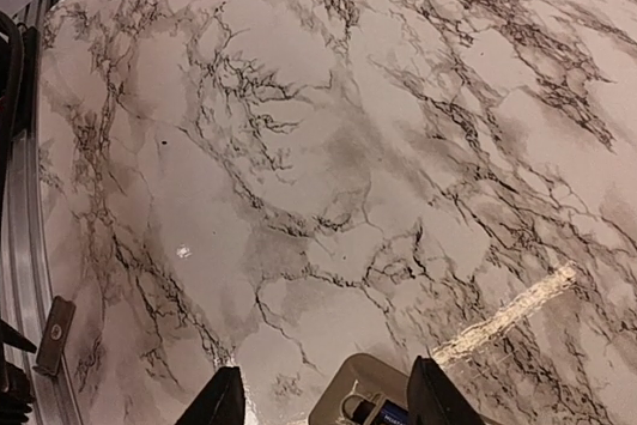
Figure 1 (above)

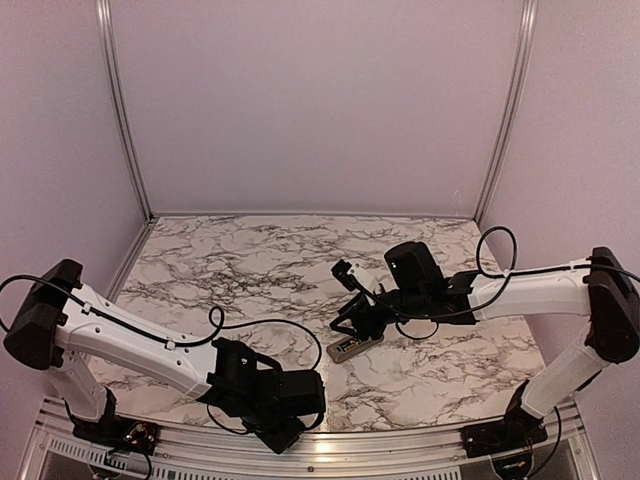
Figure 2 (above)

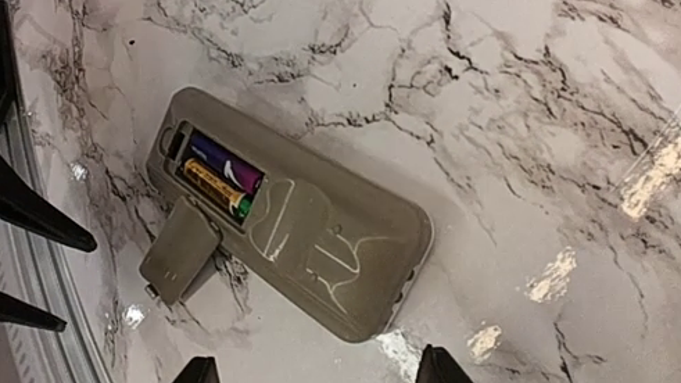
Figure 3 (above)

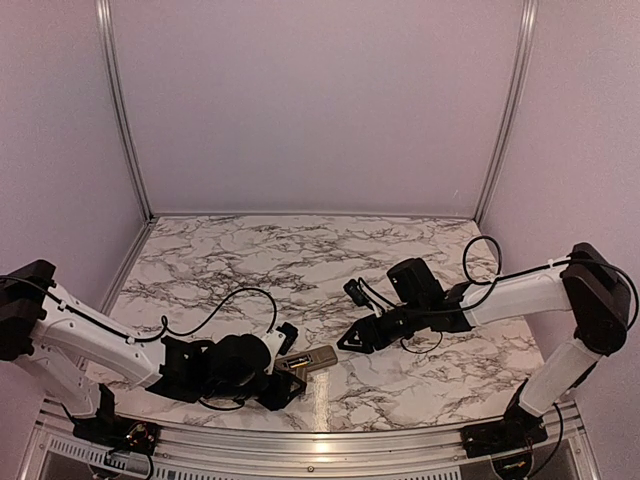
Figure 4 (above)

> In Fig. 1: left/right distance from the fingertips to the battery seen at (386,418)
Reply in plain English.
Maybe 2.9 cm to the right.
